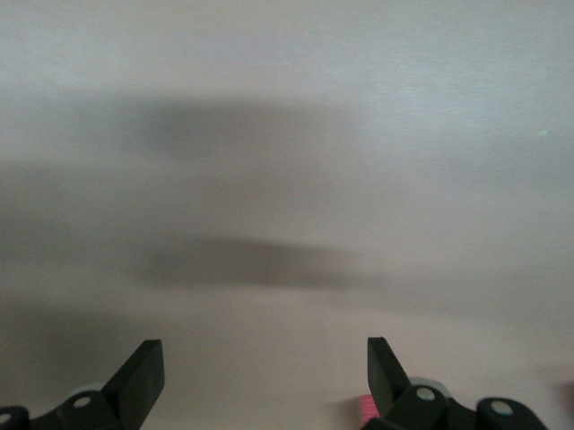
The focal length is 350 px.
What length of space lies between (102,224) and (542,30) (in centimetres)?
28.8

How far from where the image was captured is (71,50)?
0.20 m

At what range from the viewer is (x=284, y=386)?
267 millimetres

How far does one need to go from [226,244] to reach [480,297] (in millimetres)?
176

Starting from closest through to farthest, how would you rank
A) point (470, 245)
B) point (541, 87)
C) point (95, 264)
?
point (541, 87), point (470, 245), point (95, 264)

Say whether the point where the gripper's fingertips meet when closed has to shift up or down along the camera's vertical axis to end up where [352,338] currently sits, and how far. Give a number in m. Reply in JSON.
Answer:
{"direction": "down", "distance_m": 0.028}

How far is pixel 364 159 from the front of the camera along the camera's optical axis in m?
0.21

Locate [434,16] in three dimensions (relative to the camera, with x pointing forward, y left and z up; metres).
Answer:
(0.187, -0.079, 0.109)

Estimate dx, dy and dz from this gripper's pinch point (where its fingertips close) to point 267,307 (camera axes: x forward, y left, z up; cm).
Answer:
(8.3, 0.5, -0.5)

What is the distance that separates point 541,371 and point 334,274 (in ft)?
0.55

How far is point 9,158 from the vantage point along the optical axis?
22.5cm

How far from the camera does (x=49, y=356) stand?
0.27 metres

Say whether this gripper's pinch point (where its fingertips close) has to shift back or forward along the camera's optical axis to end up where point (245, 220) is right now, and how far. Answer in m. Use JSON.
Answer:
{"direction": "forward", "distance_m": 0.065}

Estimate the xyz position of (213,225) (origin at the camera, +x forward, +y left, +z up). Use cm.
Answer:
(23.1, 5.0, -0.6)

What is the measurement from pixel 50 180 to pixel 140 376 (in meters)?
0.17

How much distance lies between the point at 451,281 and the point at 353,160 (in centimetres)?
10.7

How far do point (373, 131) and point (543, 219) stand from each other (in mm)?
121

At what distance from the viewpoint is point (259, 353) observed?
0.26m

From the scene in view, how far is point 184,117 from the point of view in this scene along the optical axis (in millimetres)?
211

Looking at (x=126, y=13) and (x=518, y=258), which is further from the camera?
(x=518, y=258)

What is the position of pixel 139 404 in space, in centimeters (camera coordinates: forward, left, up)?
(12.4, 5.4, -6.8)

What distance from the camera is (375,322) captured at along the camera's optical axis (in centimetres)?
24.5

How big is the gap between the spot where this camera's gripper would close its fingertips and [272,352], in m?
0.10

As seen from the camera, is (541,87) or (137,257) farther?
(137,257)

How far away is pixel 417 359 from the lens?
252 millimetres

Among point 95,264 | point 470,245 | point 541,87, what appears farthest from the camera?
point 95,264
